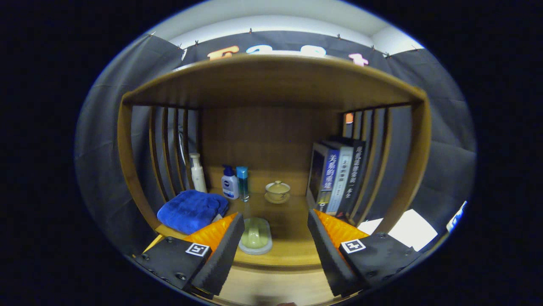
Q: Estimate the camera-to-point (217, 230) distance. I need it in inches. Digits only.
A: 3.7
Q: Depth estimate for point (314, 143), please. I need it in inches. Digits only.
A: 16.7
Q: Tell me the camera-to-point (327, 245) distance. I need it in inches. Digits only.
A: 2.8
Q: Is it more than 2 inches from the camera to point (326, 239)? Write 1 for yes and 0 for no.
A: 1
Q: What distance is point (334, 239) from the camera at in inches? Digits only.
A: 3.0
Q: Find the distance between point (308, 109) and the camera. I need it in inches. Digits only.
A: 16.4
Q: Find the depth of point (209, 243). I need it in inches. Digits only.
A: 2.8
